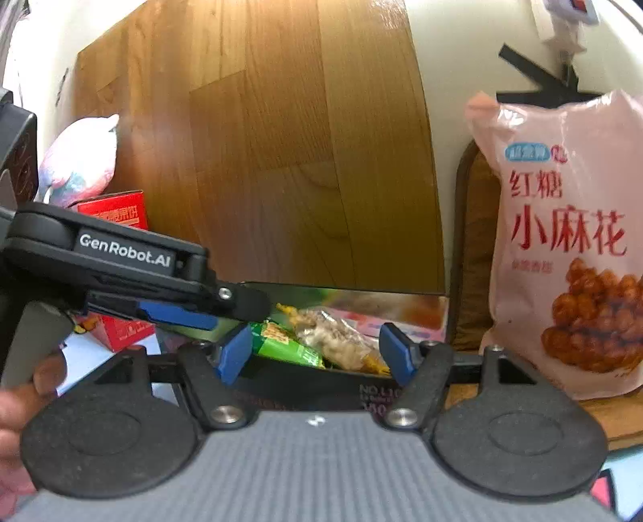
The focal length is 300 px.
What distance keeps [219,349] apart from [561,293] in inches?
8.17

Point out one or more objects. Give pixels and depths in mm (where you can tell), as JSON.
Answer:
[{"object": "tin", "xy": [362, 295], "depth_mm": 247}, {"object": "wooden board", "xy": [619, 414]}, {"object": "green packet", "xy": [285, 341]}]

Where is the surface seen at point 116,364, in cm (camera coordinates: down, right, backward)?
(3.2, -5.9, -7.1)

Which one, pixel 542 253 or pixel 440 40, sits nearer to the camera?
pixel 542 253

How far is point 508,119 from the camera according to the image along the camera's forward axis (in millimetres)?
175

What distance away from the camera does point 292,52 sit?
244mm

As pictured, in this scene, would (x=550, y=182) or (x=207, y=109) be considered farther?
(x=207, y=109)

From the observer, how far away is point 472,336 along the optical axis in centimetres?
24.7

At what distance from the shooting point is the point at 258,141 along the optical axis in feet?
0.930

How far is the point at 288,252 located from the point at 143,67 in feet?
1.181

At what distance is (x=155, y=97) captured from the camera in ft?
1.081

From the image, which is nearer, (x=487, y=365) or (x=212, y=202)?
(x=487, y=365)

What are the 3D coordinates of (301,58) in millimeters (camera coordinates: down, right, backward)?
(-191, -12, -242)

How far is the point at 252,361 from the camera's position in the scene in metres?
0.153

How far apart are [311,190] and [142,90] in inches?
12.43

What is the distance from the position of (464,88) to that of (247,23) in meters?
0.240

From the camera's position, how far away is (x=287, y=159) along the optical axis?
27.8 centimetres

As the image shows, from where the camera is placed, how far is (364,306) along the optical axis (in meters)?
0.248
